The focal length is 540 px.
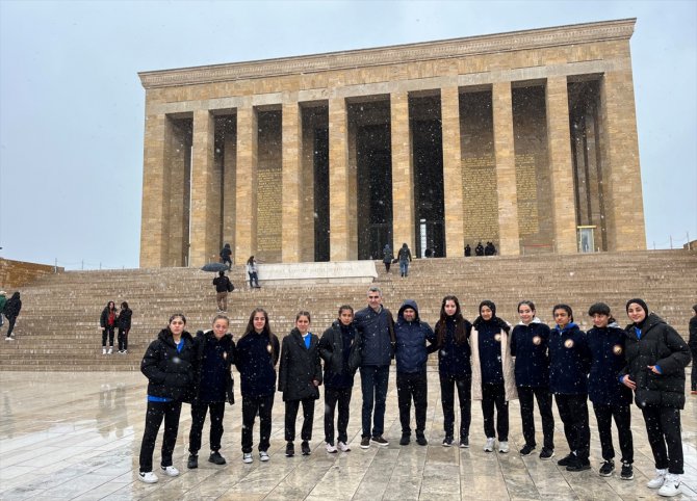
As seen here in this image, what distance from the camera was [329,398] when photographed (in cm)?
541

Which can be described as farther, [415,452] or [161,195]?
[161,195]

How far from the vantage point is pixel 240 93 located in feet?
93.4

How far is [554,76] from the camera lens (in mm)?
25391

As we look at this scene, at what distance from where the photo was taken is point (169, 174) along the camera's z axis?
29.2 m

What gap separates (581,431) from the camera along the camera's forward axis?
184 inches

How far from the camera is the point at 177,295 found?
1706cm

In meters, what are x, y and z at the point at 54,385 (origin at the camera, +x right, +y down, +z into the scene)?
(-5.65, 2.59, 10.38)

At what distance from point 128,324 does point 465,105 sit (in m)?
22.5

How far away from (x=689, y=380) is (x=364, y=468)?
7768 millimetres

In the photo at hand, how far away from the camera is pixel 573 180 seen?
2712cm

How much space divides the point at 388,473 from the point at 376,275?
13415mm

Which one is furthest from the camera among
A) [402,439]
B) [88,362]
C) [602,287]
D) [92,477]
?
[602,287]

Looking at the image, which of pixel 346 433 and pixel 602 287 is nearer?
pixel 346 433

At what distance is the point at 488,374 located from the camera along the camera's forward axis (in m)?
5.32

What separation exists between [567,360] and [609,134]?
23.2m

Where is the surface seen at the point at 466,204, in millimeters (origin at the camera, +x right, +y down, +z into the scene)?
(6197, -2430, 28359)

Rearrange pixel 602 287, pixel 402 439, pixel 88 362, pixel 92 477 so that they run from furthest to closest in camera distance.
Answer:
pixel 602 287, pixel 88 362, pixel 402 439, pixel 92 477

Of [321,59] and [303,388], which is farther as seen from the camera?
[321,59]

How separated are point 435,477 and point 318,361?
1541 millimetres

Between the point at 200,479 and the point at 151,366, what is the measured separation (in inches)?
40.2

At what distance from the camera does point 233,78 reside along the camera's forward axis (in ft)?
93.7

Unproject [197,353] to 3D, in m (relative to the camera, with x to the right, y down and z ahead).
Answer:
(-1.35, 0.92, 4.83)
